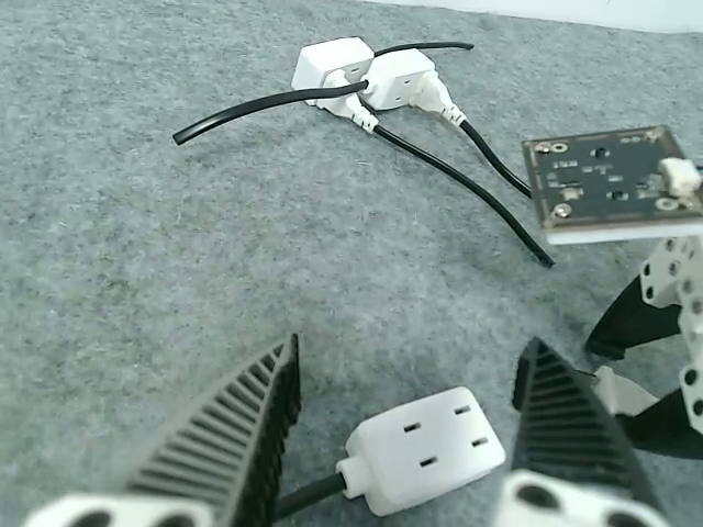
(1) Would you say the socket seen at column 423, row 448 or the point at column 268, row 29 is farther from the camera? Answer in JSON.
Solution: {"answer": "point at column 268, row 29"}
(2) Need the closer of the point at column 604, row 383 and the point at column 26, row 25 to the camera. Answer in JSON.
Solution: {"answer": "point at column 604, row 383"}
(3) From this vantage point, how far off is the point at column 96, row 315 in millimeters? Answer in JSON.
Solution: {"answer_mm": 187}
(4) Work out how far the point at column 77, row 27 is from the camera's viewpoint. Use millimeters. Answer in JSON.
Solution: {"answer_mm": 299}
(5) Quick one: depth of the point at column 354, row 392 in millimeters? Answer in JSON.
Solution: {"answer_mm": 194}
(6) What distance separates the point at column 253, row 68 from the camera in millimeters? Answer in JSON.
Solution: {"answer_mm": 317}
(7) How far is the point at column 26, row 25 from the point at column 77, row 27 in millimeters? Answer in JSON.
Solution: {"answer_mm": 27}
